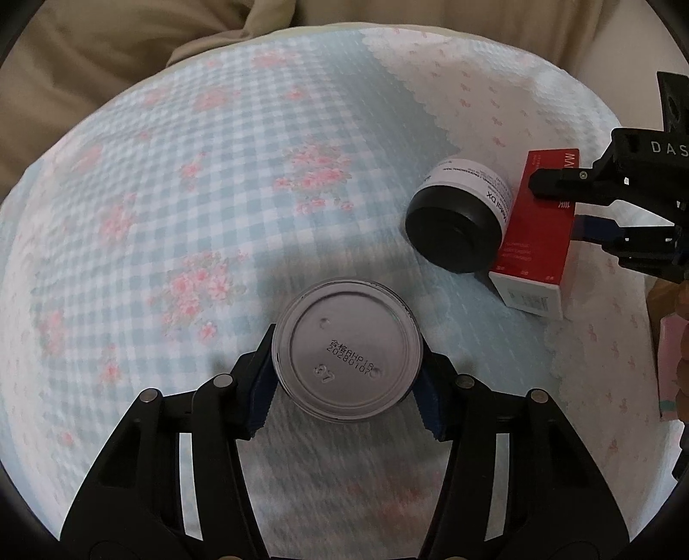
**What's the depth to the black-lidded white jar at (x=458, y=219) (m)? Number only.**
0.115

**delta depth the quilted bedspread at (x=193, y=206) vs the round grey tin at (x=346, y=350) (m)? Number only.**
0.069

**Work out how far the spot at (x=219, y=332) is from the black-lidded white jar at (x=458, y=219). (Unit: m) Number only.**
0.136

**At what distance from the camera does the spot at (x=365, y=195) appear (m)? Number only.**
0.166

